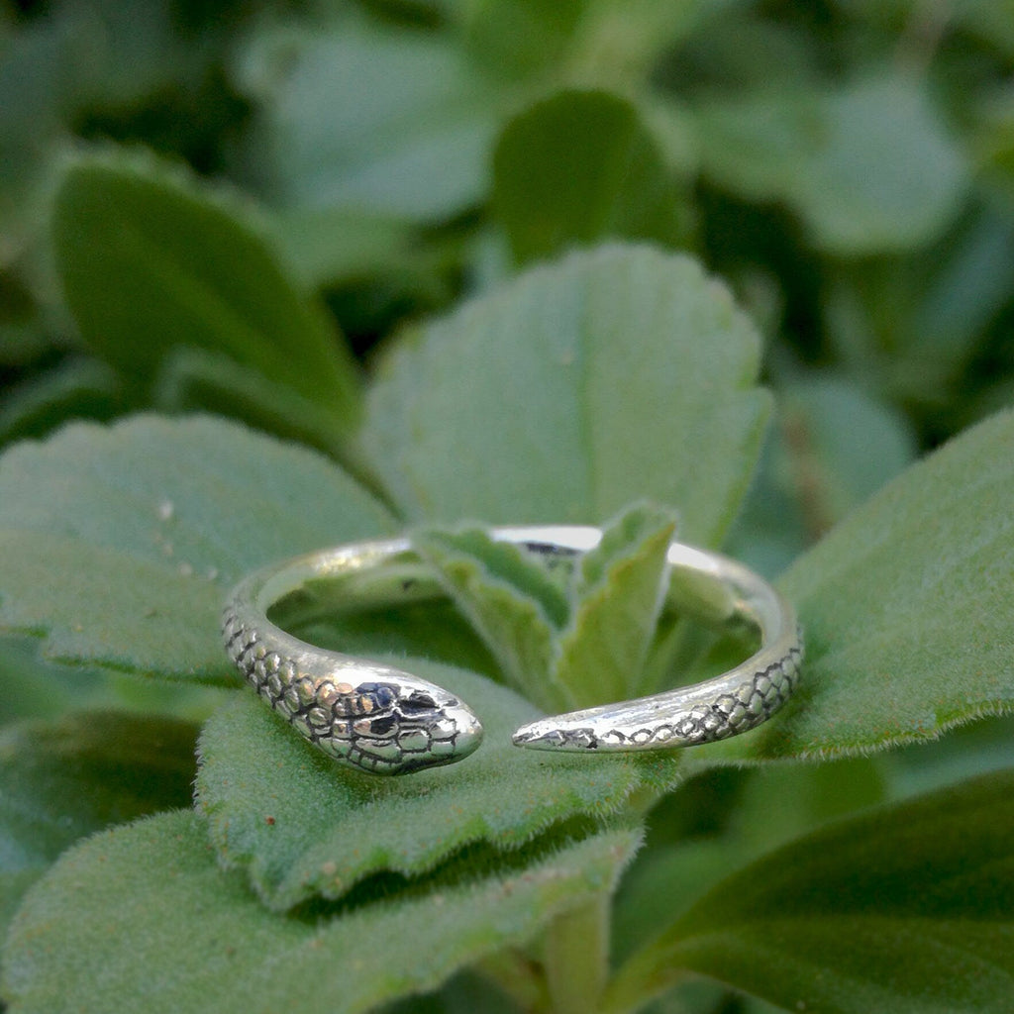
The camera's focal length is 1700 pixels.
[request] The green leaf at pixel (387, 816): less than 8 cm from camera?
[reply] yes
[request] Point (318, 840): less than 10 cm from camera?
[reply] yes
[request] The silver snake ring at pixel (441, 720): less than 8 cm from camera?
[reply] yes
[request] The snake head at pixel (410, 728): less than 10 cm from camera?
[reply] yes
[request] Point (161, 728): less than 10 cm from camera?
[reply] yes
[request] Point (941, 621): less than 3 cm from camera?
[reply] no
